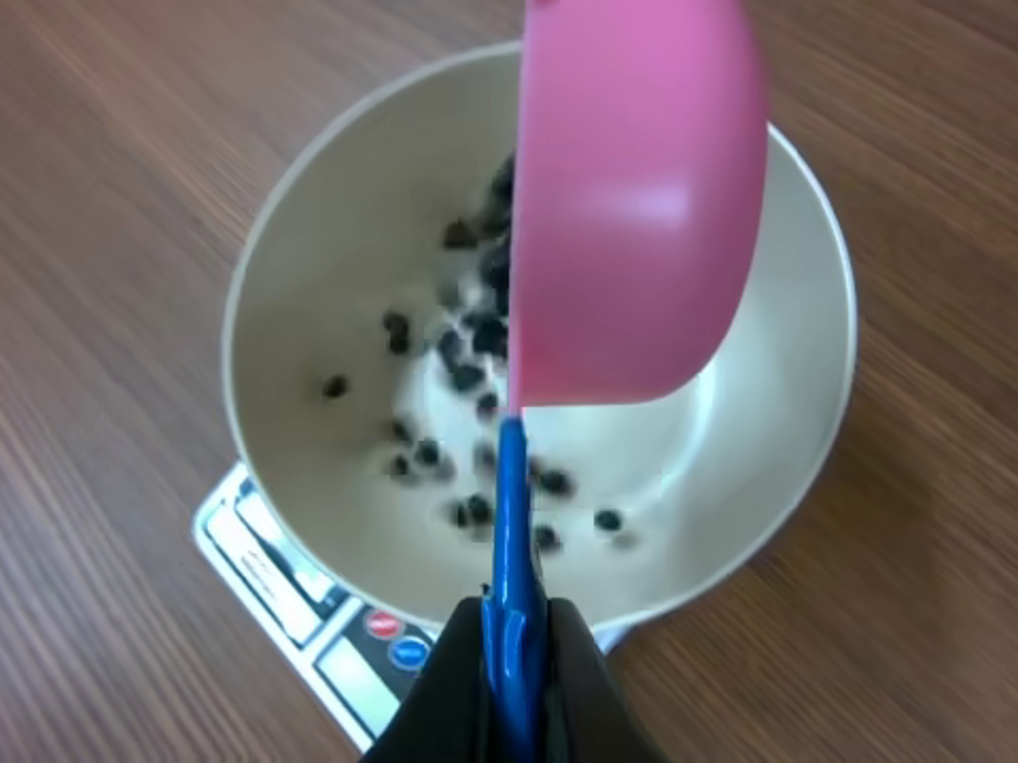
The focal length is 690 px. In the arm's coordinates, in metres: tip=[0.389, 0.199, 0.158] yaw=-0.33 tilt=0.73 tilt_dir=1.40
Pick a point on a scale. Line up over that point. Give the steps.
Scale: pixel (353, 649)
Going straight down, the gripper lands at: (586, 604)
Offset right in the picture ≈ -0.083 m
Offset up in the picture ≈ -0.016 m
Picture right, in the arm's axes = (cos(yaw), sin(yaw)) = (cos(-0.33), sin(-0.33)) = (0.946, -0.324)
Picture up, in the arm's axes = (-sin(yaw), cos(yaw)) = (0.324, 0.946)
Move = offset right × picture right + offset up × picture up = -0.083 × (0.946, -0.324) + (-0.016) × (0.324, 0.946) = (-0.084, 0.012) m
New position = tip + move = (0.389, 0.199) + (-0.084, 0.012) = (0.305, 0.211) m
Distance to move = √((-0.084)² + 0.012²) = 0.085 m
Already lined up (within 0.02 m)? 0.085 ≥ 0.02, so no
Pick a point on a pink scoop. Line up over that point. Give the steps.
Pink scoop: pixel (641, 140)
Going straight down, the gripper lands at: (586, 604)
Offset right in the picture ≈ 0.020 m
Offset up in the picture ≈ 0.063 m
Picture right, in the arm's axes = (cos(yaw), sin(yaw)) = (cos(-0.33), sin(-0.33)) = (0.946, -0.324)
Picture up, in the arm's axes = (-sin(yaw), cos(yaw)) = (0.324, 0.946)
Move = offset right × picture right + offset up × picture up = 0.020 × (0.946, -0.324) + 0.063 × (0.324, 0.946) = (0.039, 0.053) m
New position = tip + move = (0.389, 0.199) + (0.039, 0.053) = (0.428, 0.252) m
Distance to move = √(0.039² + 0.053²) = 0.066 m
Already lined up (within 0.02 m)? 0.066 ≥ 0.02, so no
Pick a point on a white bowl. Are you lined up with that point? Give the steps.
White bowl: pixel (703, 458)
Going straight down, the gripper lands at: (586, 604)
Offset right in the picture ≈ 0.041 m
Offset up in the picture ≈ 0.046 m
Picture right, in the arm's axes = (cos(yaw), sin(yaw)) = (cos(-0.33), sin(-0.33)) = (0.946, -0.324)
Picture up, in the arm's axes = (-sin(yaw), cos(yaw)) = (0.324, 0.946)
Move = offset right × picture right + offset up × picture up = 0.041 × (0.946, -0.324) + 0.046 × (0.324, 0.946) = (0.054, 0.030) m
New position = tip + move = (0.389, 0.199) + (0.054, 0.030) = (0.443, 0.229) m
Distance to move = √(0.054² + 0.030²) = 0.062 m
Lined up (within 0.02 m)? 0.062 ≥ 0.02, so no
